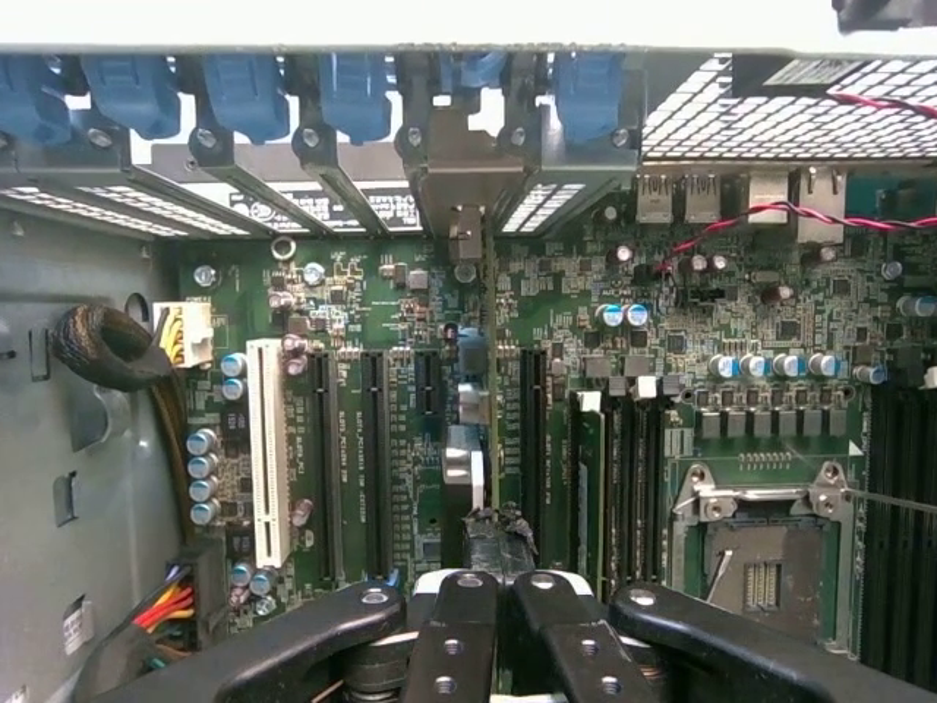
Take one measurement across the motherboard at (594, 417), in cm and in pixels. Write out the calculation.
True span ~ 27.3 cm
Edges: (189, 403), (868, 428)
Span in the image = sqrt((868 - 189)**2 + (428 - 403)**2) = 679 px
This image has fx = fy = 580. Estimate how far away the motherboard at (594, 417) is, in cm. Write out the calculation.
Distance = focal length * true span / span in the image = 580 * 27.3 / 679 = 23.3 cm
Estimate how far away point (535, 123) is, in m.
0.114
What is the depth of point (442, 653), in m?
0.082
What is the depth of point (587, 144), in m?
0.114
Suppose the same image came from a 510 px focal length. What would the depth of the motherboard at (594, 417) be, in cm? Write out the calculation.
Distance = focal length * true span / span in the image = 510 * 27.3 / 679 = 20.5 cm
